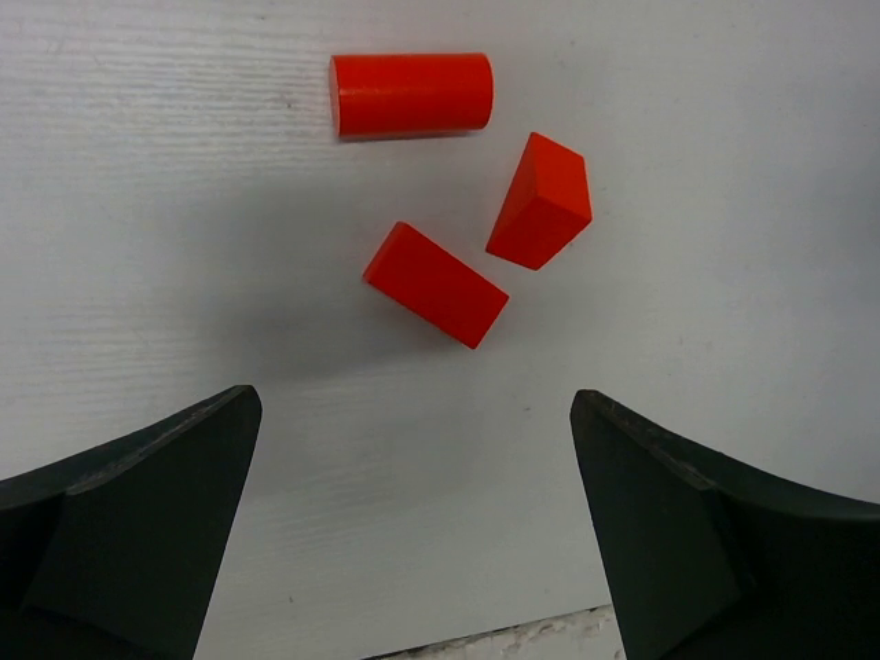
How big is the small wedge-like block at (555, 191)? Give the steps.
Real size ≈ 4.7 cm
Opposite edges: (526, 266), (571, 150)
Size in pixels = √((571 - 526)² + (266 - 150)²) = 124 px
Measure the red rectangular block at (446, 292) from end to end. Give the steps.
Real size ≈ 5.1 cm
Opposite edges: (379, 248), (491, 322)
Size in pixels = √((491 - 379)² + (322 - 248)²) = 134 px
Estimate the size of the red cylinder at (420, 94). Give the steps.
Real size ≈ 5.1 cm
Opposite edges: (332, 97), (493, 93)
Size in pixels = √((493 - 332)² + (97 - 93)²) = 161 px
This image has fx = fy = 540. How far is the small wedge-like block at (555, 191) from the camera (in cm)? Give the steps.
Distance from the camera = focal length · real size / size in pixels = 540 · 4.7 / 124 = 20.5 cm
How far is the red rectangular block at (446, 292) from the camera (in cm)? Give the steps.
Distance from the camera = focal length · real size / size in pixels = 540 · 5.1 / 134 = 20.6 cm
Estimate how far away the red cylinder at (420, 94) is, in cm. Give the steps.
Distance from the camera = focal length · real size / size in pixels = 540 · 5.1 / 161 = 17.1 cm
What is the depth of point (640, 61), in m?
0.20
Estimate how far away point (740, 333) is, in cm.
25.8
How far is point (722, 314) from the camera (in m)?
0.25
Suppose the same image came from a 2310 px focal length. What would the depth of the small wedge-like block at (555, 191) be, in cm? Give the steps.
Distance from the camera = focal length · real size / size in pixels = 2310 · 4.7 / 124 = 87.6 cm
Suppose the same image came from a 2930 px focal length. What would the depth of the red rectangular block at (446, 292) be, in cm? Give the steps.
Distance from the camera = focal length · real size / size in pixels = 2930 · 5.1 / 134 = 111.5 cm
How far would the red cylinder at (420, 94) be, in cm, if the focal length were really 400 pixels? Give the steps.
Distance from the camera = focal length · real size / size in pixels = 400 · 5.1 / 161 = 12.7 cm
